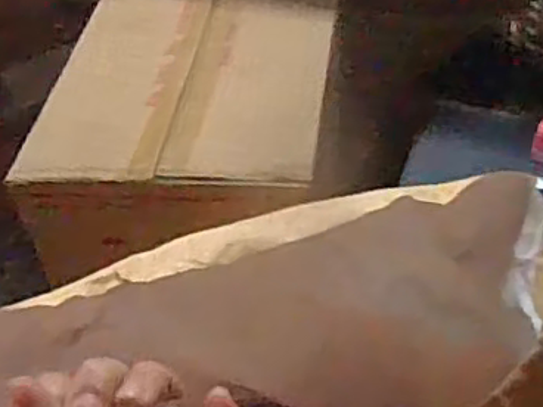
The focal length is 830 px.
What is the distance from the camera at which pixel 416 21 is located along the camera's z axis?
0.890m

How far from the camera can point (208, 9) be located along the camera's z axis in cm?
89.6

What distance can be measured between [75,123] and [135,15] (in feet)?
0.593

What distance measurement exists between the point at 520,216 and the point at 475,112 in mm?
344

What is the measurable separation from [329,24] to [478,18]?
0.157m

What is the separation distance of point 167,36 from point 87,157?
0.178 meters

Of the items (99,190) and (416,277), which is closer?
(416,277)

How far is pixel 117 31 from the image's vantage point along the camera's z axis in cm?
86.8

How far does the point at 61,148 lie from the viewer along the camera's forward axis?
2.486ft

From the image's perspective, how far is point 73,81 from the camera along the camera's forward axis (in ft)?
2.660

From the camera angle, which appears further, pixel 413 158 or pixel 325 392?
pixel 413 158

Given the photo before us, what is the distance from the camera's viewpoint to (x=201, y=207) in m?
0.739

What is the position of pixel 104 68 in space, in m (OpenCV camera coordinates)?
(-0.165, -0.133, 0.819)

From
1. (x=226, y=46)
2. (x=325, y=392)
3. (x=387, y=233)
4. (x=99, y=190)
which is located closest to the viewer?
(x=387, y=233)

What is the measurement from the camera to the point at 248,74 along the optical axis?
802 millimetres

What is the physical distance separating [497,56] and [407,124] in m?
0.116

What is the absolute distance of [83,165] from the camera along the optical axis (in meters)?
0.751

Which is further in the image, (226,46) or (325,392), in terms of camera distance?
(226,46)

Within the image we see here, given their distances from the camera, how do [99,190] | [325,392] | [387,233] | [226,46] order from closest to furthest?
[387,233], [325,392], [99,190], [226,46]

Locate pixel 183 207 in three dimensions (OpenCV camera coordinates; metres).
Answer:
(-0.078, 0.003, 0.742)

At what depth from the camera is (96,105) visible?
784mm

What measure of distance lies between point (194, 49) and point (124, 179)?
0.561 ft

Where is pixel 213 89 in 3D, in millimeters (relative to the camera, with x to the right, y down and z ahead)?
(-56, -109, 790)
